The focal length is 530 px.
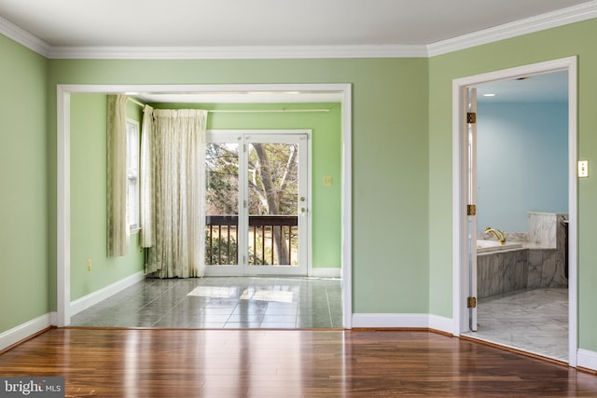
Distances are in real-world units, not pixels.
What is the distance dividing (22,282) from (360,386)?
283 centimetres

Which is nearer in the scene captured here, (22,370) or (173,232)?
(22,370)

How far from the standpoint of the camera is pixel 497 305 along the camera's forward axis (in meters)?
5.73

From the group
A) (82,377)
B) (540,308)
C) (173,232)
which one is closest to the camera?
(82,377)

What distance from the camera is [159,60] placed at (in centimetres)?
471

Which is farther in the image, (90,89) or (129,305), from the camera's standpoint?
(129,305)

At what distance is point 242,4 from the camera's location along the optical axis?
360 cm

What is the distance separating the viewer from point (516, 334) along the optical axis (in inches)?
178

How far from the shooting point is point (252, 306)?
18.2 ft

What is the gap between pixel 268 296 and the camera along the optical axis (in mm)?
6066

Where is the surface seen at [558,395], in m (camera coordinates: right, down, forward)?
(1.55, 1.18, 3.15)

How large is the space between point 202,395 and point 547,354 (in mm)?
2550

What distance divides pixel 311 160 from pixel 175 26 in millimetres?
3693

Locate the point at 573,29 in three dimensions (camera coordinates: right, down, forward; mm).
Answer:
(1943, -1201, 3736)

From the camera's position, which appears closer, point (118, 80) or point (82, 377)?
point (82, 377)

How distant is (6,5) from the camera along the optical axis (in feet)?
11.8

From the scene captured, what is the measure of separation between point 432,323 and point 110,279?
11.9 feet

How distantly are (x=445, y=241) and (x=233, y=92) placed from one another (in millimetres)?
2299

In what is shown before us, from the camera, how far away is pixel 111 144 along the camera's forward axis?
5945 mm

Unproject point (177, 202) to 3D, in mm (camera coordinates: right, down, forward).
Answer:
(-1677, 52, 7336)

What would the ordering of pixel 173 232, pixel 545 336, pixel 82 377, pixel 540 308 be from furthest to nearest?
pixel 173 232 > pixel 540 308 > pixel 545 336 > pixel 82 377

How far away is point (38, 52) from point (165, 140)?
2915 mm

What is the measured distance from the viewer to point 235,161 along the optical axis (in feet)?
24.9
